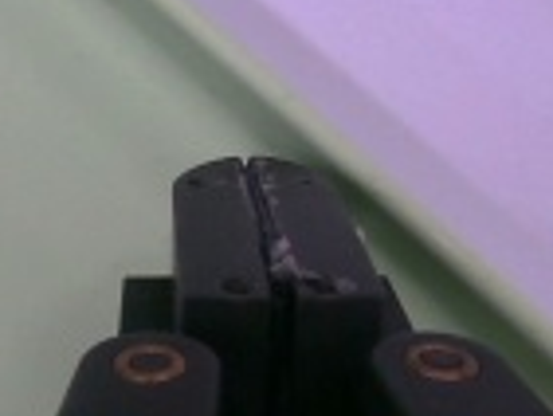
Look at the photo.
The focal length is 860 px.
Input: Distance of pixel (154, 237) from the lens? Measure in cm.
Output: 11.3
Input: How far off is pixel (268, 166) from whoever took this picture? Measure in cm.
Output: 11.2
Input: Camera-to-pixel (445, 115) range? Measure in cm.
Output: 11.5
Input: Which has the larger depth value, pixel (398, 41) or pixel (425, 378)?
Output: pixel (398, 41)
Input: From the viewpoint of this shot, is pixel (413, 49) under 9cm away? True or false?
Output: false
